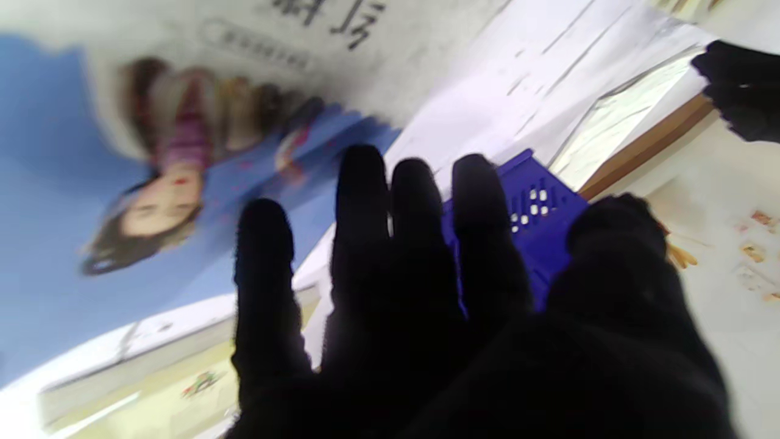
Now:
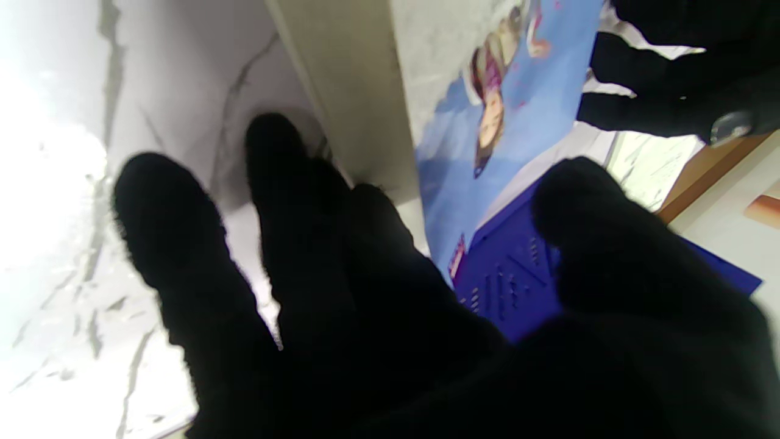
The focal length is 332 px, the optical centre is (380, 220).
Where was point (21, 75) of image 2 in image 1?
out of view
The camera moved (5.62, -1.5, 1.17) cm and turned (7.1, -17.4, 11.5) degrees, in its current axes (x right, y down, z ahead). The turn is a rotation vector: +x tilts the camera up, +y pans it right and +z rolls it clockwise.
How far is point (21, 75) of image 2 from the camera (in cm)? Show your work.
Same point in image 1: out of view, so can't triangulate
Estimated depth ~ 6.7 cm
